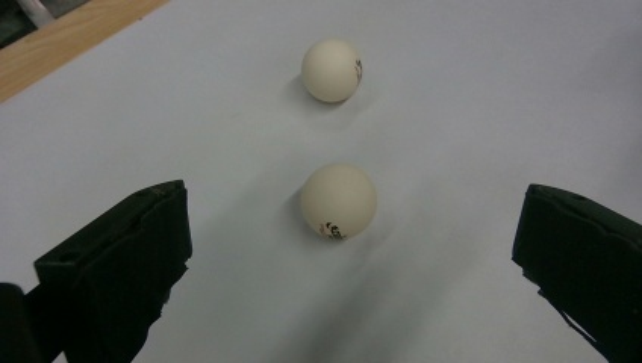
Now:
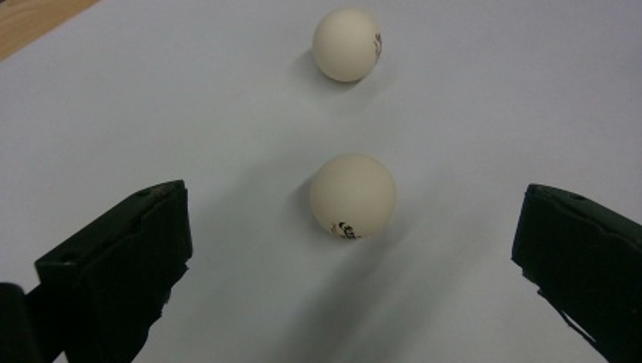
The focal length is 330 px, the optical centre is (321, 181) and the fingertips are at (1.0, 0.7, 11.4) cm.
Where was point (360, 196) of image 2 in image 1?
[344, 198]
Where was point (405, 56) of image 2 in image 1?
[384, 79]
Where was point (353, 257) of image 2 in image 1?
[343, 258]
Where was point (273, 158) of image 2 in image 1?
[267, 171]
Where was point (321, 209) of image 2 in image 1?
[310, 213]
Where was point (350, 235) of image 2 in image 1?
[337, 234]
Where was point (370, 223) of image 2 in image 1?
[355, 223]
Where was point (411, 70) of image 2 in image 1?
[390, 90]
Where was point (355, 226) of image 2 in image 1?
[340, 225]
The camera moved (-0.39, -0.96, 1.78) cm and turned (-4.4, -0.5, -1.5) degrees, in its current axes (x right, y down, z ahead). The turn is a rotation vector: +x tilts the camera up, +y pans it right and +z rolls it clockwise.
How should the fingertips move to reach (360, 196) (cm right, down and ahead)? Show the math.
Same point in image 1: (344, 198)
Lens distortion: small
With the camera's turn undone = (344, 198) rotated by (4.4, 0.5, 1.5) degrees = (347, 173)
Disparity in y = 173 − 196 = -23 px
Pixels from centre = 173 − 181 = -8 px
Depth = (focal length × move down − pixels from centre × move ahead) / disparity = (330 × (-0.96) − (-8) × 1.78) / (-23) = (-316.8 − (-14.24)) / (-23) = -302.56 / (-23) = 13.2 cm
Right of the camera = (x − centre x) × depth / focal length = (360 − 321) × 13.2 / 330 = 1.6 cm
Down from the camera = (y − centre y) × depth / focal length = (196 − 181) × 13.2 / 330 = 0.6 cm
From the fingertips = (right, down, depth) − fingertips = (1.6, 0.6, 13.2) − (1.0, 0.7, 11.4) = (0.6, -0.1, 1.8) cm
Would closing now pinch that exact spot? no
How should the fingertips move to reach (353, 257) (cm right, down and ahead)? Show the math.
Same point in image 1: (343, 258)
Lens distortion: small
With the camera's turn undone = (343, 258) rotated by (4.4, 0.5, 1.5) degrees = (344, 232)
Disparity in y = 232 − 257 = -25 px
Pixels from centre = 232 − 181 = 51 px
Depth = (focal length × move down − pixels from centre × move ahead) / disparity = (330 × (-0.96) − 51 × 1.78) / (-25) = (-316.8 − 90.78) / (-25) = -407.58 / (-25) = 16.3 cm
Right of the camera = (x − centre x) × depth / focal length = (353 − 321) × 16.3 / 330 = 1.6 cm
Down from the camera = (y − centre y) × depth / focal length = (257 − 181) × 16.3 / 330 = 3.8 cm
From the fingertips = (right, down, depth) − fingertips = (1.6, 3.8, 16.3) − (1.0, 0.7, 11.4) = (0.6, 3.1, 4.9) cm
Would closing now pinch that exact spot? no
